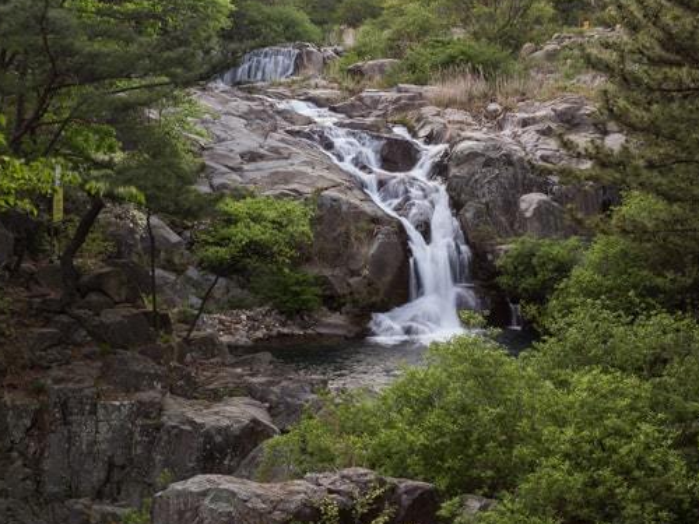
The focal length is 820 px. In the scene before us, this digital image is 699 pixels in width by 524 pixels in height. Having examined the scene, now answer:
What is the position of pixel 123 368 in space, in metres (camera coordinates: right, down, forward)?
(-3.27, 1.51, 12.18)

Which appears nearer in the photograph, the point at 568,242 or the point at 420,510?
the point at 420,510

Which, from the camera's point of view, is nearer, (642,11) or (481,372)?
(481,372)

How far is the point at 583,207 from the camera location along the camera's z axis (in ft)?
68.3

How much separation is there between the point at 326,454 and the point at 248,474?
1276mm

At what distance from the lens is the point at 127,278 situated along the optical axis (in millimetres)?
15283

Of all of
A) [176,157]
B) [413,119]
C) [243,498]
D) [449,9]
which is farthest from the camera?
[449,9]

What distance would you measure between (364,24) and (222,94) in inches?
510

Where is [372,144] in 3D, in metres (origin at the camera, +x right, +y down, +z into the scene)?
(0.71, -3.58, 24.65)

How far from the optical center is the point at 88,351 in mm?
13057

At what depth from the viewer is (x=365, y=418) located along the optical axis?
326 inches

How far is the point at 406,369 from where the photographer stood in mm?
8567

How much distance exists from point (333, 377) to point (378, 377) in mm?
814

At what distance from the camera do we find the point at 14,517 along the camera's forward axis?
1028 centimetres

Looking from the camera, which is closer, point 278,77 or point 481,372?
point 481,372

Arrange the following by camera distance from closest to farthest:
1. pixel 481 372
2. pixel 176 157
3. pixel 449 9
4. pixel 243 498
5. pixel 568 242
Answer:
pixel 243 498 → pixel 481 372 → pixel 176 157 → pixel 568 242 → pixel 449 9

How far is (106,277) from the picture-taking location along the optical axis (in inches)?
586

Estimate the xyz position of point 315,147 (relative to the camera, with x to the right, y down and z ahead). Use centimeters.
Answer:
(-101, -344, 2425)

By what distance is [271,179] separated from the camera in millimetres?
20957

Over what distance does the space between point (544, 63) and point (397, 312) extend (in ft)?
45.0

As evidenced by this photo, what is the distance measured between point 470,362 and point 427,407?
611mm

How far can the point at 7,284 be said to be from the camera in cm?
1409

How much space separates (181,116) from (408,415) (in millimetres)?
8376
